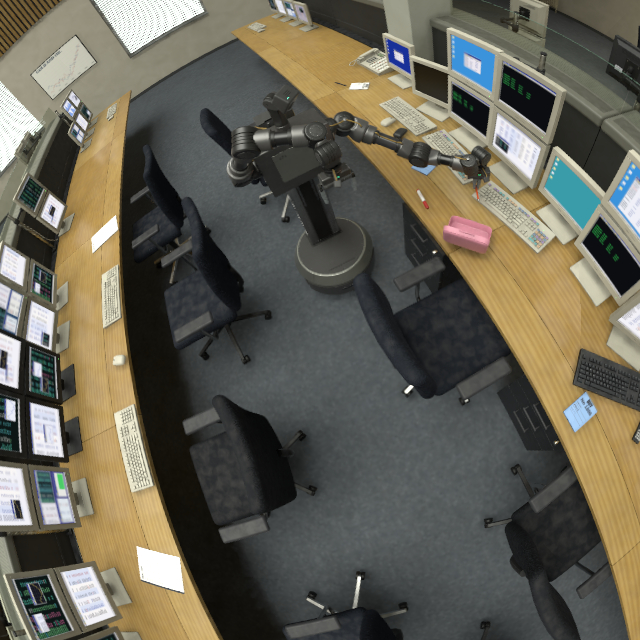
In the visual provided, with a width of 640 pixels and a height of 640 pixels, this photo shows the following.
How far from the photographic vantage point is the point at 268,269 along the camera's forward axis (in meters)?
2.566

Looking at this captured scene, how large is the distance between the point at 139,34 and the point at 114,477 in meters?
7.859

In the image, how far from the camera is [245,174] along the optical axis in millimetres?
1250

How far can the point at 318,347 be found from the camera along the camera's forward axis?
87.76 inches

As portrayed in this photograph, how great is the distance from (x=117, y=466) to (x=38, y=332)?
3.610 ft

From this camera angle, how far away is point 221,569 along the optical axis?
5.896 feet

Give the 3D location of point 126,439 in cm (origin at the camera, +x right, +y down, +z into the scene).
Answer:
(-102.7, 63.4, 147.7)

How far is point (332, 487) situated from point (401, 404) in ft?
2.205

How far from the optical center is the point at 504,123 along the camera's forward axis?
1.263 metres

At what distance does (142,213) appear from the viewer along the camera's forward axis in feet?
10.988

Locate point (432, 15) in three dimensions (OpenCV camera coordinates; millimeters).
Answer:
(803, -2174, 1561)

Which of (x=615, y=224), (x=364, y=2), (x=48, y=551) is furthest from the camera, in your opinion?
(x=364, y=2)

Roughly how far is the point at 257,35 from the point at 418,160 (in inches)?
147.63

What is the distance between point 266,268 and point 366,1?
269.5 centimetres

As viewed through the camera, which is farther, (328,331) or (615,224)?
(328,331)

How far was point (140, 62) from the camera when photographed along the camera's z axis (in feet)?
15.033

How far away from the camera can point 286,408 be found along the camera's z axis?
2.129 m

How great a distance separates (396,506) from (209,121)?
8.934 ft

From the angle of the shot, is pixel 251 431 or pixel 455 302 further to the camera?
pixel 455 302

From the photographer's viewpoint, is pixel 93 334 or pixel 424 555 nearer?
pixel 424 555

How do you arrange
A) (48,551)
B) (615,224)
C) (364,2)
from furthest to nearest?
1. (364,2)
2. (48,551)
3. (615,224)

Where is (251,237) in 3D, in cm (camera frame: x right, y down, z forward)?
(-58.5, -70.5, 273.6)

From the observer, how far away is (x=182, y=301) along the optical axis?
2.029m
